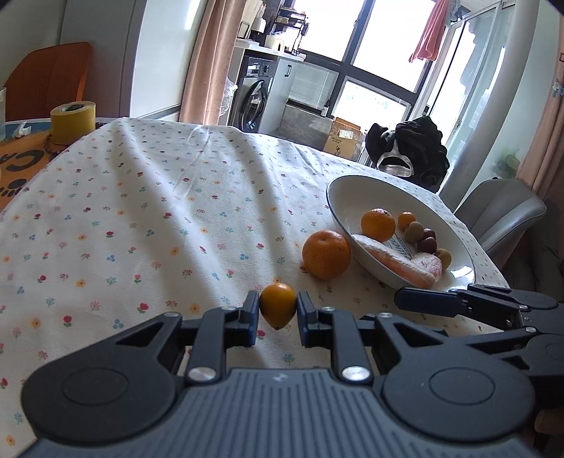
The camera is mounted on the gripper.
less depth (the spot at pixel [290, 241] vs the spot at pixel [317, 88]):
The spot at pixel [290, 241]
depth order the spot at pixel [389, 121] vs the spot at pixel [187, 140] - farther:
The spot at pixel [389, 121]
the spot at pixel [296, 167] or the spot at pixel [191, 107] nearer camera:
The spot at pixel [296, 167]
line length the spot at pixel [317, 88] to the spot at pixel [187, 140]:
263.2 cm
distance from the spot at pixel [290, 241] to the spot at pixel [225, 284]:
8.0 cm
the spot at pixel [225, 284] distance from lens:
18.8 cm
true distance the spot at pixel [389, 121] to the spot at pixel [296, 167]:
262.3 cm
